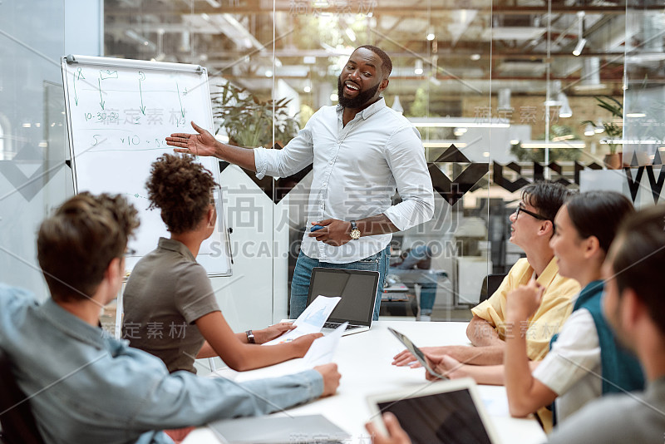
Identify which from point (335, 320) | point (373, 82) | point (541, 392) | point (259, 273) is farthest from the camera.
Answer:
point (259, 273)

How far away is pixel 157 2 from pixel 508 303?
361 cm

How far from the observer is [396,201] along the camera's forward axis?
3.79 metres

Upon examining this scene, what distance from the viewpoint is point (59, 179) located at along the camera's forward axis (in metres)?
3.12

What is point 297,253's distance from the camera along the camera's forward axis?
3.62 meters

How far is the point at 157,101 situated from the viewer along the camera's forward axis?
8.57ft

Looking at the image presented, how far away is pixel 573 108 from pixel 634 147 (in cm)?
65

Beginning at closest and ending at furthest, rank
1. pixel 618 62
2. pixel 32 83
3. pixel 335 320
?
1. pixel 335 320
2. pixel 32 83
3. pixel 618 62

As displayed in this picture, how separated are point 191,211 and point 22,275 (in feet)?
5.87

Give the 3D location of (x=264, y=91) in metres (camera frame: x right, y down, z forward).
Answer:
(-0.47, -0.90, 3.76)

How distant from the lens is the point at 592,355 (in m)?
1.08

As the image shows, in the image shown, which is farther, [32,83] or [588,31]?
[588,31]

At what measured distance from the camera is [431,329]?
6.53ft

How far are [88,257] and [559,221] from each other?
1028mm

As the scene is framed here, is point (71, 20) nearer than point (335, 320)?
No

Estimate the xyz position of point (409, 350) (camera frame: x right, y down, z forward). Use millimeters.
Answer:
(191, 319, 1357)

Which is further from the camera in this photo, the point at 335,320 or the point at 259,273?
the point at 259,273

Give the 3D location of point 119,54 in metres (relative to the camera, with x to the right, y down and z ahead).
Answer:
(-1.46, -1.14, 3.73)

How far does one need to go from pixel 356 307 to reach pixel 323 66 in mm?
2397

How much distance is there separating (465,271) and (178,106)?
2.34 metres

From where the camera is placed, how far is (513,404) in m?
1.14

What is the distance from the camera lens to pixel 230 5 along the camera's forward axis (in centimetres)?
396

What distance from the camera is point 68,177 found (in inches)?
126
